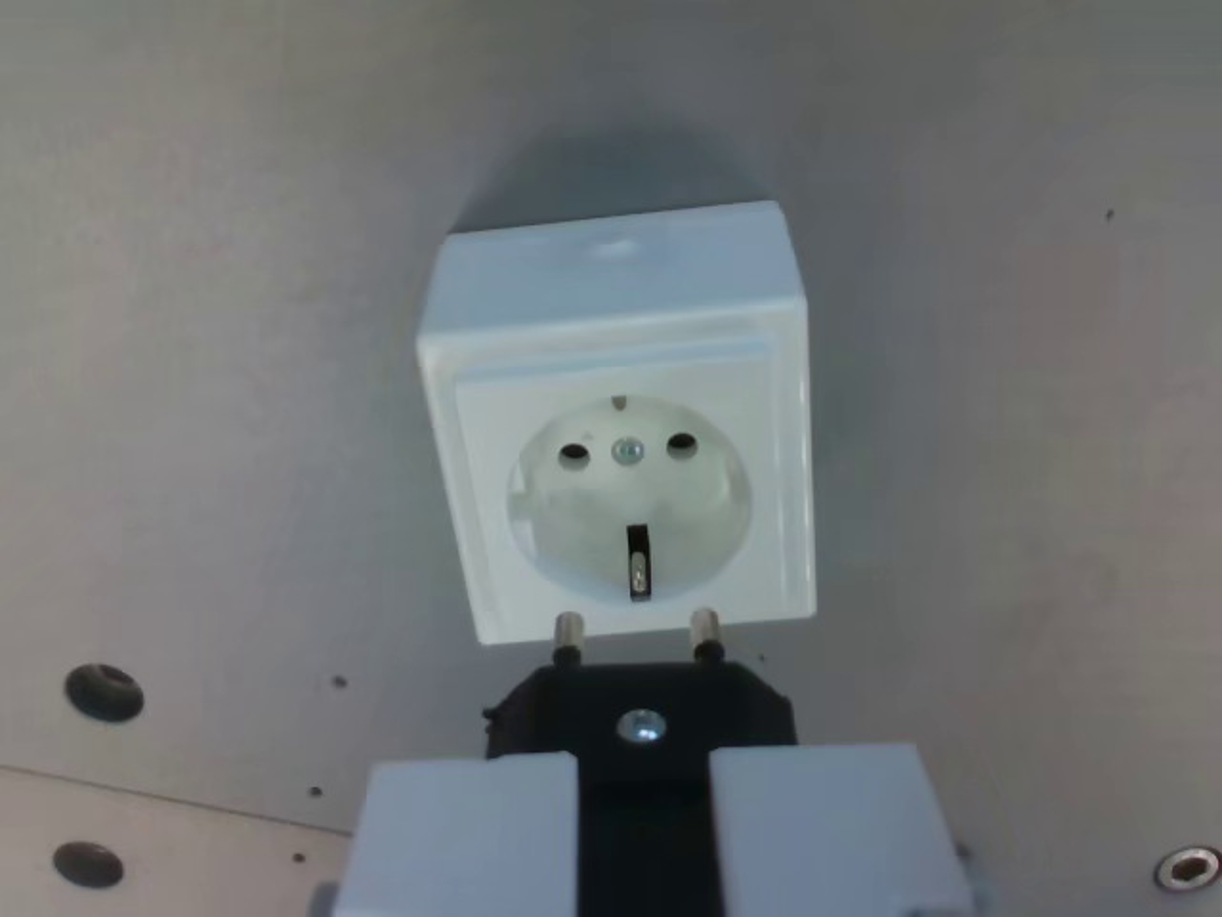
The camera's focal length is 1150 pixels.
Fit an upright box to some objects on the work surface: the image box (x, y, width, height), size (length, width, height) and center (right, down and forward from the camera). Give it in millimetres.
1. white power socket: [418, 203, 397, 441], [60, 59, 51], [3, -8, 207] mm

